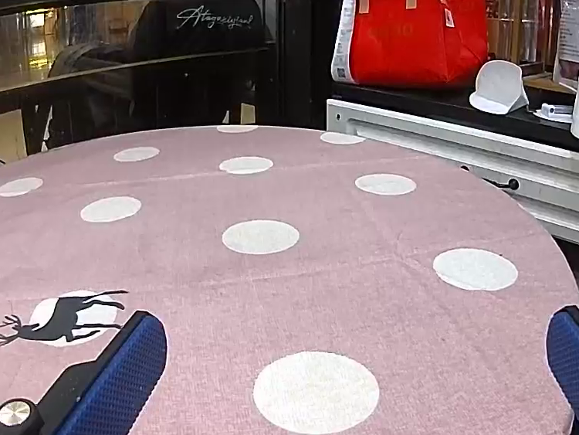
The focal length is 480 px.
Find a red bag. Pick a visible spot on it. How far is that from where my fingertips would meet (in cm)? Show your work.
Where the fingertips would meet: pixel (358, 301), depth ≈ 13.1 cm
Red bag: pixel (410, 28), depth ≈ 87.6 cm
Ahead = object depth − fingertip depth = 87.6 − 13.1 = 74.5 cm
Right of the fingertips ≈ 9.9 cm
Down from the fingertips ≈ -32.2 cm
Straight-line distance = √(ahead² + right² + down²) = √(74.5² + 9.9² + (-32.2)²) = 81.8 cm
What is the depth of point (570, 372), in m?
0.095
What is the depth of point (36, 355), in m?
0.248
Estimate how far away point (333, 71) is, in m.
0.994
